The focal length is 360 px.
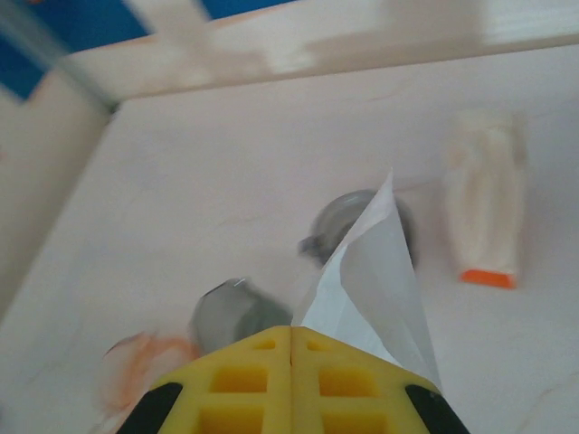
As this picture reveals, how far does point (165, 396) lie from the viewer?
2.32 inches

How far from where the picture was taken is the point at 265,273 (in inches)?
19.00

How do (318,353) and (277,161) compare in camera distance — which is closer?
(318,353)

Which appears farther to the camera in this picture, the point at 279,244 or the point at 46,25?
the point at 46,25

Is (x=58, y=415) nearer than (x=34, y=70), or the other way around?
(x=58, y=415)

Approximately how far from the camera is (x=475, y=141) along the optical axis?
33.2 cm

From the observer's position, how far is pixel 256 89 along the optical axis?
0.668m

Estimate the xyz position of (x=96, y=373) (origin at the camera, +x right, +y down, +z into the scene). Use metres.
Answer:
(-0.278, 0.228, 0.511)

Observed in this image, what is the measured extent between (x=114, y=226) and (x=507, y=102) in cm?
65.2

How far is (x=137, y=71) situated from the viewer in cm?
75.4

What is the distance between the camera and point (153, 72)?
0.743 m

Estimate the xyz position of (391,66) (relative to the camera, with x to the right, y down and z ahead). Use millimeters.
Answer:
(169, -246, 576)

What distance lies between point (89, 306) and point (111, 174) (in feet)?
0.902

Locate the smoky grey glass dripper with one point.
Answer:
[342,215]

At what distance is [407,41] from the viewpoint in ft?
1.753

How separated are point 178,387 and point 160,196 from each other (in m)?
0.613

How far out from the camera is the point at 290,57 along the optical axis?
0.619 meters

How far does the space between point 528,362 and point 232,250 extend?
373 millimetres

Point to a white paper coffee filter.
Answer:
[380, 271]
